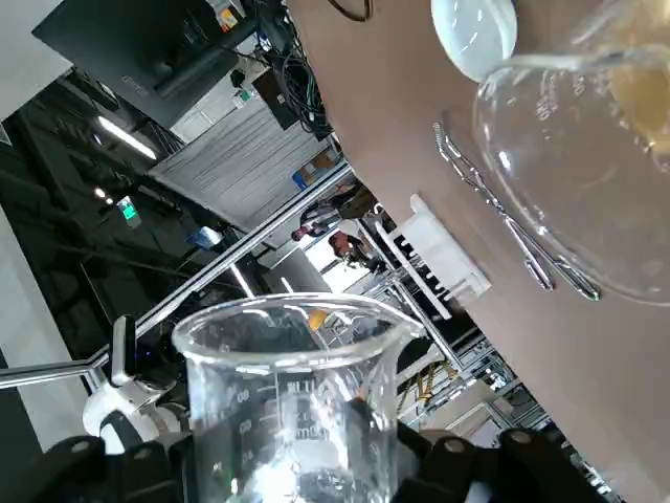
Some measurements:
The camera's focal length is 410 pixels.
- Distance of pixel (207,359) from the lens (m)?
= 0.098
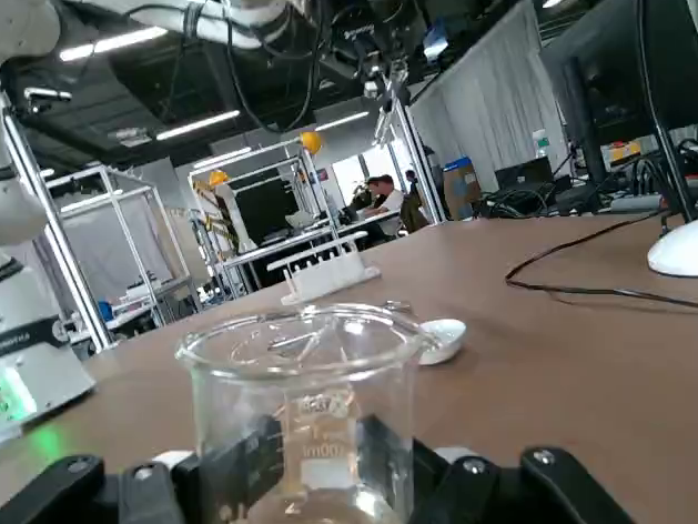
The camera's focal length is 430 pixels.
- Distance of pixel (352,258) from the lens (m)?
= 0.940
